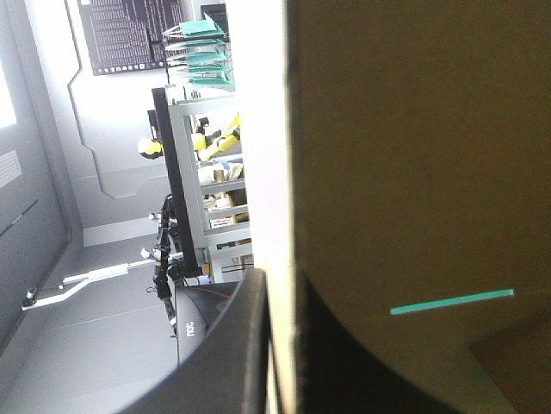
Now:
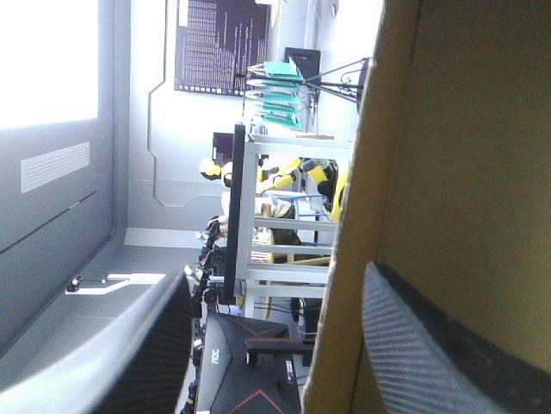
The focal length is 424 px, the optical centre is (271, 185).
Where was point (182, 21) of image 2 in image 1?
[84, 1]
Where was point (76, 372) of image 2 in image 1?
on the gripper
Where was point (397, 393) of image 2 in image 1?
on the gripper
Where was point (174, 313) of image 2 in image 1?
on the gripper
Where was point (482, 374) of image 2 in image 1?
on the gripper
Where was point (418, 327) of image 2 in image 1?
on the gripper
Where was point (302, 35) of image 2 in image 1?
out of view
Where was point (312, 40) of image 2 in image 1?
out of view
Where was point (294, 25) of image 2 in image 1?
out of view
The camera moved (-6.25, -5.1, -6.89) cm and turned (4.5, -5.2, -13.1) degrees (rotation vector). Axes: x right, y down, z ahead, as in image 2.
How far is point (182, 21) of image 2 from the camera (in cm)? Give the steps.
In image 1: (84, 1)
Lens distortion: small
With the camera's turn undone = (84, 1) rotated by (-4.5, 5.2, 13.1) degrees = (173, 13)
Disparity in x = 173 - 182 = -9 px, too small to triangulate
Depth by eye: about 367.2 cm
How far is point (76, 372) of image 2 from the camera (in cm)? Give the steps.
In image 1: it moves with the camera, so can't triangulate
Depth by eye: about 7.1 cm
